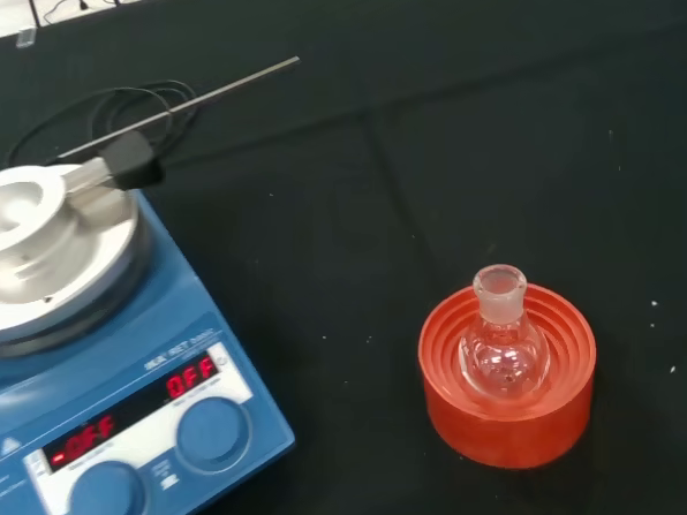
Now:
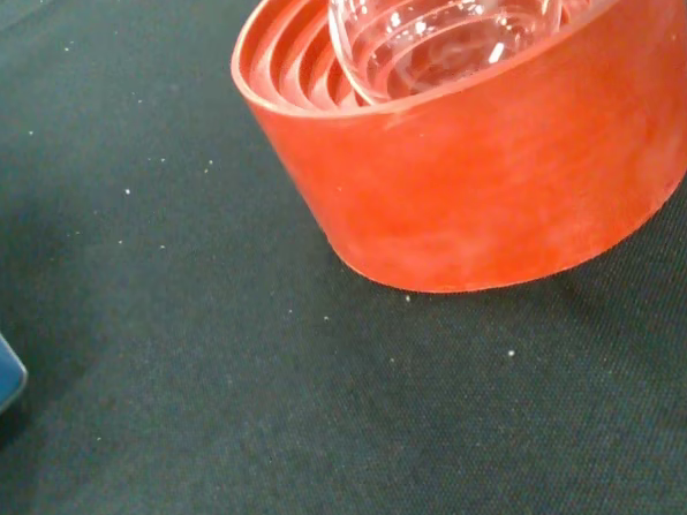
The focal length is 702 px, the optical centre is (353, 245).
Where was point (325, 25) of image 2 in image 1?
[453, 330]
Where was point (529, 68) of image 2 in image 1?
[529, 421]
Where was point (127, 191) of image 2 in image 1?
[325, 340]
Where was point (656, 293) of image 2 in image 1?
[552, 489]
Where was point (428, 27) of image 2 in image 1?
[497, 366]
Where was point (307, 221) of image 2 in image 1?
[420, 399]
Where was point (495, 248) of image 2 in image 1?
[501, 457]
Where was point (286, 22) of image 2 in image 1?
[438, 327]
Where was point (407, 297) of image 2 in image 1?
[461, 457]
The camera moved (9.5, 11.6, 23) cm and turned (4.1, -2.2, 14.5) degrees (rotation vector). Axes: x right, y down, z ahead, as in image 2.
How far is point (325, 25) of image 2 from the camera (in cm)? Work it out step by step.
In image 1: (453, 330)
Lens distortion: small
Without the rotation = (453, 330) rotated by (-4.1, 2.2, -14.5) degrees = (506, 350)
Disparity in y = 350 - 25 = 325 px
Pixels from centre = 350 - 245 = 105 px
Depth = (focal length * move down - pixels from centre * move ahead) / disparity = (702 * 11.6 - 105 * 23) / 325 = (8143.2 - 2415) / 325 = 5728.2 / 325 = 17.6 cm
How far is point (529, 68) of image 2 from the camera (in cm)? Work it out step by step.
In image 1: (529, 421)
Lens distortion: small
Without the rotation = (529, 421) rotated by (-4.1, 2.2, -14.5) degrees = (608, 422)
Disparity in y = 422 - 68 = 354 px
Pixels from centre = 422 - 245 = 177 px
Depth = (focal length * move down - pixels from centre * move ahead) / disparity = (702 * 11.6 - 177 * 23) / 354 = (8143.2 - 4071) / 354 = 4072.2 / 354 = 11.5 cm
